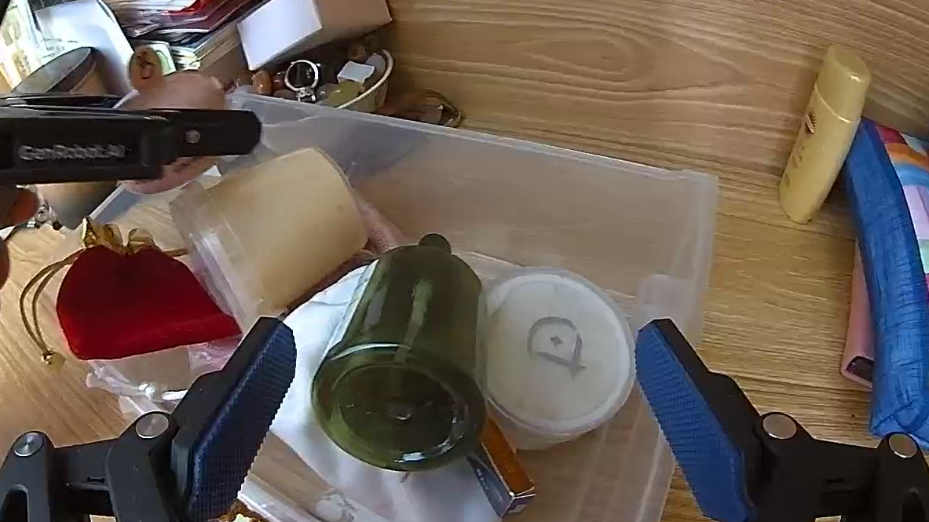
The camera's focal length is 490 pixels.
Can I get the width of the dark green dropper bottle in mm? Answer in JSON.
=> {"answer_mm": 34}
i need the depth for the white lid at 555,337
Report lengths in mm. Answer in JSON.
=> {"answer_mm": 162}
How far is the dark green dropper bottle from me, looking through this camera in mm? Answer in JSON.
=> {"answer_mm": 101}
